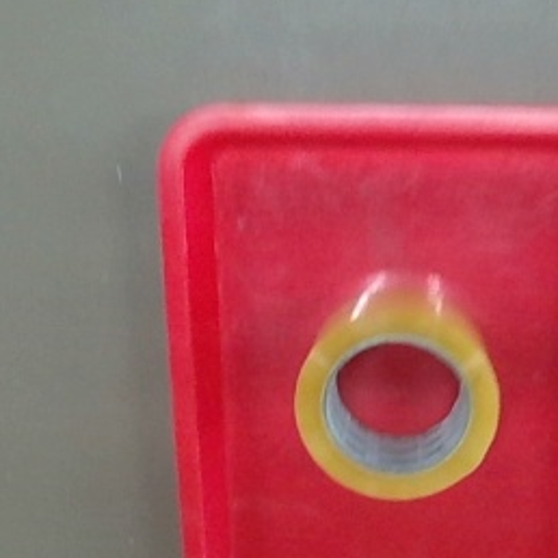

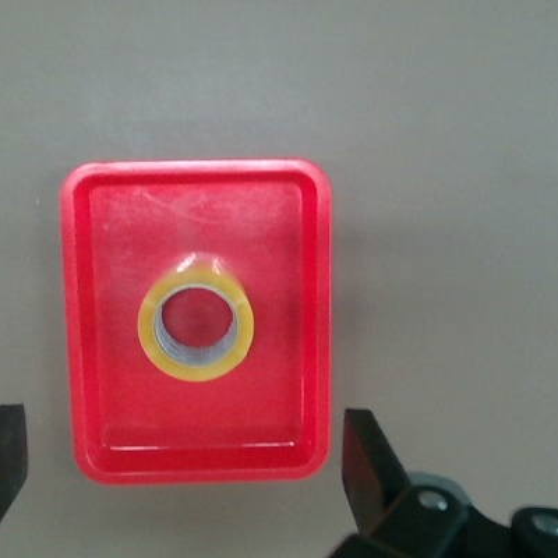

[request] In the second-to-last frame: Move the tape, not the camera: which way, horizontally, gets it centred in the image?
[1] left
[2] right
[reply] [1]
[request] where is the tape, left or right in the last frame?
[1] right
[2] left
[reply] [2]
